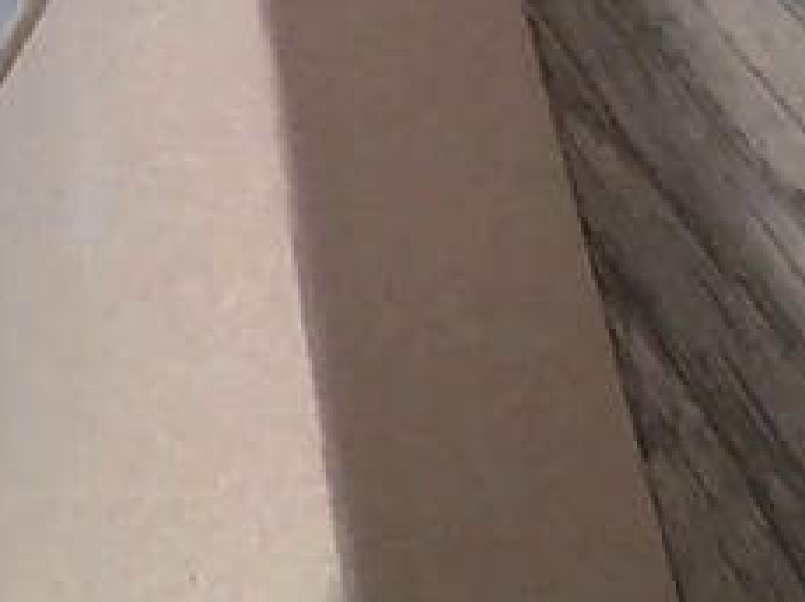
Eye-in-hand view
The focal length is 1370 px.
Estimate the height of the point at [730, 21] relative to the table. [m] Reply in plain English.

Its height is 0.000 m.

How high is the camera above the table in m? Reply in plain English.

It's 0.078 m up.

